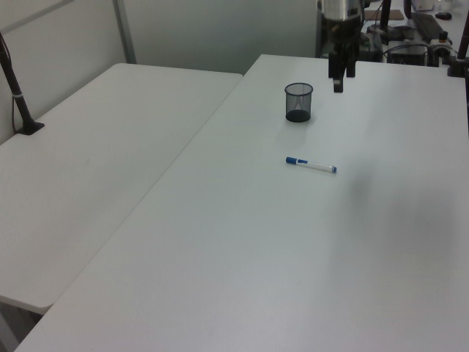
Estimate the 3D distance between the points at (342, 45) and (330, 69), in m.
0.060
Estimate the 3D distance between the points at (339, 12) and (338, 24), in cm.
4.3
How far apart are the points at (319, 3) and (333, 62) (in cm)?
14.9
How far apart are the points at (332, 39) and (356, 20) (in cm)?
6.5
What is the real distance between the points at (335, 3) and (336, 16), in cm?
2.8
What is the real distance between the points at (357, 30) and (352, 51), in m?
0.064
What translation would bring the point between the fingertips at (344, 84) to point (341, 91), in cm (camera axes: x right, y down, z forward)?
-1.7, 2.4, -4.1
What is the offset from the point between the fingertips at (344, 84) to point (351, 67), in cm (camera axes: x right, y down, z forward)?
2.0, -4.7, 1.3
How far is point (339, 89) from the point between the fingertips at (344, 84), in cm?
5.7
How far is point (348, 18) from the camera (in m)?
0.989
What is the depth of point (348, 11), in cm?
96.7
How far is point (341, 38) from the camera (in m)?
1.008
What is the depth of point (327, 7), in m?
0.986
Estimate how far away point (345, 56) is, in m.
1.040
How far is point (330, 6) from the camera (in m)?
0.976
